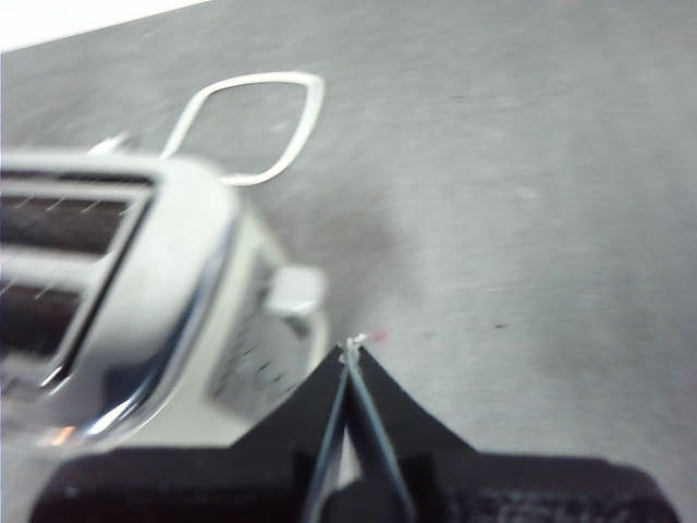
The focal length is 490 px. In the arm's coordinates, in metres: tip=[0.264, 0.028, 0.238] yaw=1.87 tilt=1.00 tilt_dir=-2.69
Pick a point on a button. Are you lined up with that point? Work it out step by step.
Button: pixel (295, 291)
Where the gripper would land, going straight down: (434, 498)
Offset right in the image ≈ -0.053 m
Offset up in the image ≈ 0.079 m
Image right, in the arm's axes = (cos(yaw), sin(yaw)) = (cos(1.87), sin(1.87)) = (-0.295, 0.956)
Image up, in the arm's axes = (-sin(yaw), cos(yaw)) = (-0.956, -0.295)
Move = offset right · image right + offset up · image up = -0.053 · (-0.295, 0.956) + 0.079 · (-0.956, -0.295) = (-0.060, -0.074) m
Target = tip + move = (0.264, 0.028) + (-0.060, -0.074) = (0.204, -0.046) m
Distance to move = √((-0.060)² + (-0.074)²) = 0.095 m
Lined up (within 0.02 m)? 0.095 ≥ 0.02, so no
